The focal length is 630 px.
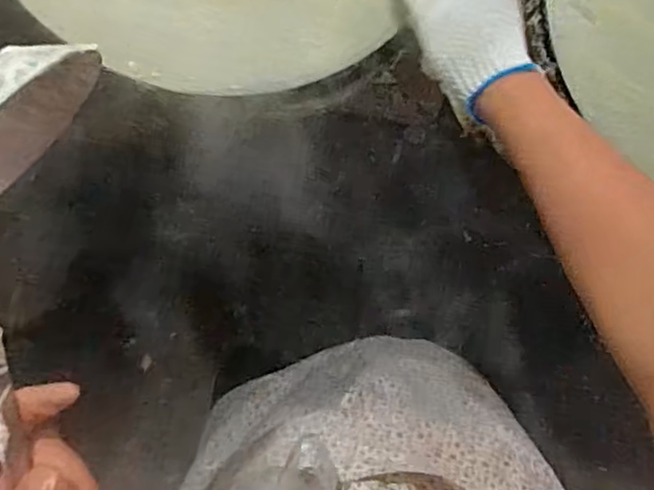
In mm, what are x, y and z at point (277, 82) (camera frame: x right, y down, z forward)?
(-36, -129, 486)

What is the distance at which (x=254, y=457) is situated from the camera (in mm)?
539

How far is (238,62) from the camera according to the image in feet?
1.564

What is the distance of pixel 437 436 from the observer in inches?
22.74

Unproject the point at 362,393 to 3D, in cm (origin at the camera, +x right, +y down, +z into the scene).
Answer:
(4.3, 15.0, 67.4)

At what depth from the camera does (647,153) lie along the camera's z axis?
0.481 meters

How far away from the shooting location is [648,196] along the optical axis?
0.350 metres

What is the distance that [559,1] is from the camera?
0.464m

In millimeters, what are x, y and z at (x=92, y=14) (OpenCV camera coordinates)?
(-174, -178, 484)

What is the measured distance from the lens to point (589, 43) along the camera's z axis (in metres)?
0.469

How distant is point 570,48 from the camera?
0.471m

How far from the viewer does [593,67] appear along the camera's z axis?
18.65 inches
